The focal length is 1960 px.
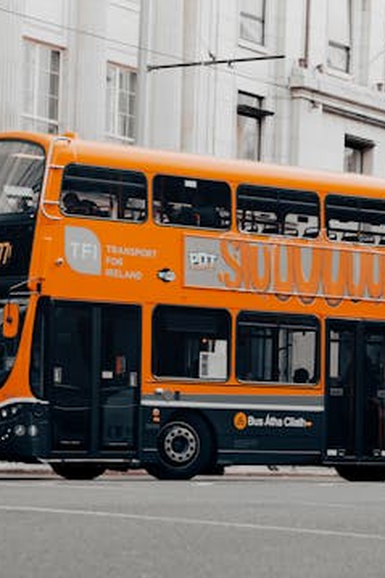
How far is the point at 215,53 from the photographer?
141 ft

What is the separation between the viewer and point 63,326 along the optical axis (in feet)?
78.5

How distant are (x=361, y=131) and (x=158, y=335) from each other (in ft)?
77.3

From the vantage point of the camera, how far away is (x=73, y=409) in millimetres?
24167

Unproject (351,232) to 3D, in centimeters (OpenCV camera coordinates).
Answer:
(219, -77, 2694)

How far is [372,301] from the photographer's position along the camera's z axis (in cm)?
2695

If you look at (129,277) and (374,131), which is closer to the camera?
(129,277)

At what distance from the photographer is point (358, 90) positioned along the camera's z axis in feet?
154

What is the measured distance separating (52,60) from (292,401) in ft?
49.0

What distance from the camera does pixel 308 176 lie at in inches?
1051

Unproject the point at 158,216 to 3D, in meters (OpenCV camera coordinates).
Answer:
(-0.43, -0.92, 24.83)

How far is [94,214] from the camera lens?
24.2 m

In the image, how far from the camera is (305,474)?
117 ft

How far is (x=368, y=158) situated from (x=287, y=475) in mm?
15587

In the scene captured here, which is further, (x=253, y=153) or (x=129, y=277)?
(x=253, y=153)

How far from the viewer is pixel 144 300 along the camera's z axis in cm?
2453

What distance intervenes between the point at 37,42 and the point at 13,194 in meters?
14.7

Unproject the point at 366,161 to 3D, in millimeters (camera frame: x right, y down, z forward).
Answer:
(4253, -3109, 48080)

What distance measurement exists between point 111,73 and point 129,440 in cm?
1702

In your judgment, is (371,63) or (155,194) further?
(371,63)

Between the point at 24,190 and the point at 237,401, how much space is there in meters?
4.05
